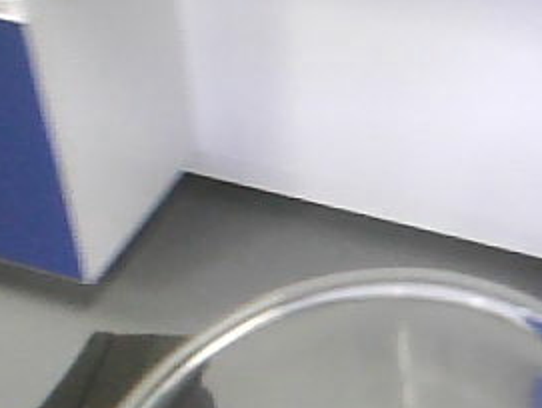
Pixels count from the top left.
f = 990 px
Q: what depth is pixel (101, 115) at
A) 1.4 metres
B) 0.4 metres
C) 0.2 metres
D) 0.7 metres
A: A)
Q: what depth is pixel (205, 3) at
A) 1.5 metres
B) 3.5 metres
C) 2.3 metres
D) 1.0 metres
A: A)
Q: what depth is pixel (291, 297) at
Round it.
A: 0.1 metres
